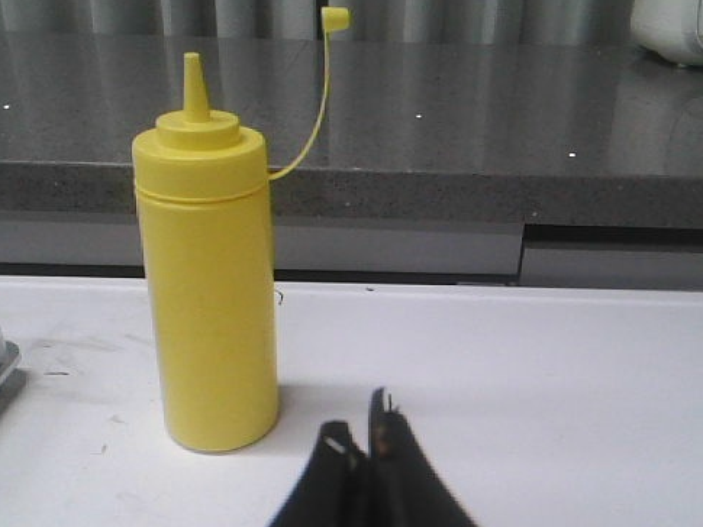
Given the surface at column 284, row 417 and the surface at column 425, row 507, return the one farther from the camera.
The surface at column 284, row 417
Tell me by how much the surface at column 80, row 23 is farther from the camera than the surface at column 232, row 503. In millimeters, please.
771 millimeters
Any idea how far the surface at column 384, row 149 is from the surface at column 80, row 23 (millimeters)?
761 millimeters
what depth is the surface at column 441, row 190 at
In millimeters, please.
525 millimeters
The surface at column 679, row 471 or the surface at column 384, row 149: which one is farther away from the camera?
The surface at column 384, row 149
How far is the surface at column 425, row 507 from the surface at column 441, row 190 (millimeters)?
453 millimeters
